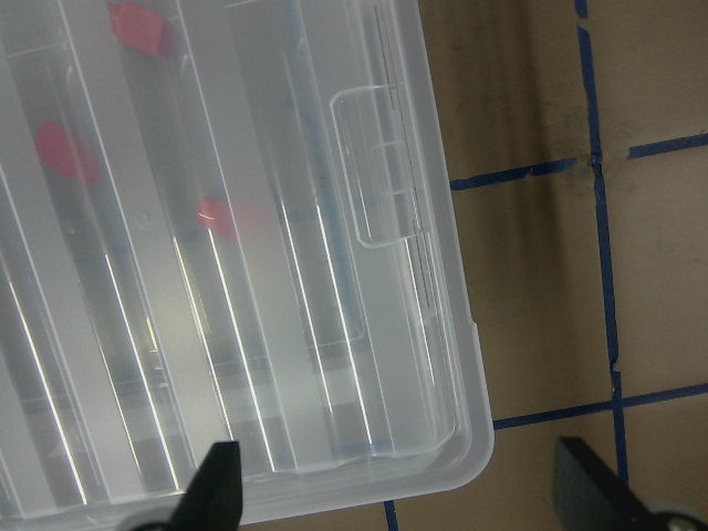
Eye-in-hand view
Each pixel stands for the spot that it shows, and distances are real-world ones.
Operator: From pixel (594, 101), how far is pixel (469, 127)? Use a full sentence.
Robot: The actual distance between pixel (594, 101) and pixel (469, 127) is close to 11.0 cm.
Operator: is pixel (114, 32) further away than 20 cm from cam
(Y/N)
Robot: Y.
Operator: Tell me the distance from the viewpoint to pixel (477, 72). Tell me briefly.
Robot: In camera coordinates, pixel (477, 72) has a depth of 43.8 cm.
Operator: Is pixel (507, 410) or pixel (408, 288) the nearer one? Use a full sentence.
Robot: Of the two, pixel (507, 410) and pixel (408, 288), the one nearest the camera is pixel (408, 288).
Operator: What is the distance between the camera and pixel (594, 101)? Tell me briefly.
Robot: The image puts pixel (594, 101) at a depth of 44.4 cm.
